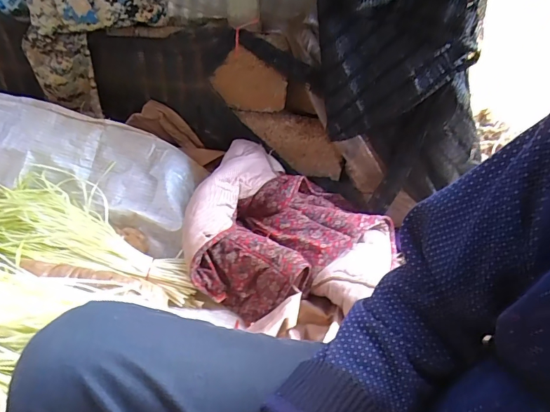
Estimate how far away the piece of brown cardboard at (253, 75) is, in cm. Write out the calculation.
Edges: (220, 65), (282, 109)
True size ≈ 19.1 cm
Size in the image = sqrt((282 - 220)^2 + (109 - 65)^2) = 76 px
Focal length ≈ 400 px
Distance = focal length * true size / size in the image = 400 * 19.1 / 76 = 100.5 cm
